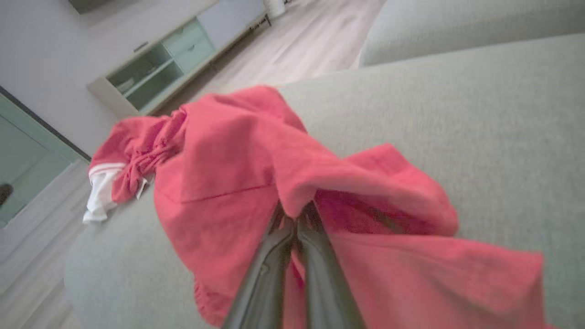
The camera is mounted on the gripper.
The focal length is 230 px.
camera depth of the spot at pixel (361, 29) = 1.472 m
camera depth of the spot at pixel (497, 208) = 0.131 m
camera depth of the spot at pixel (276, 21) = 2.810 m
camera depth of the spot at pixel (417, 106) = 0.216 m
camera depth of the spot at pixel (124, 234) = 0.313 m
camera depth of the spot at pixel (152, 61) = 1.874 m
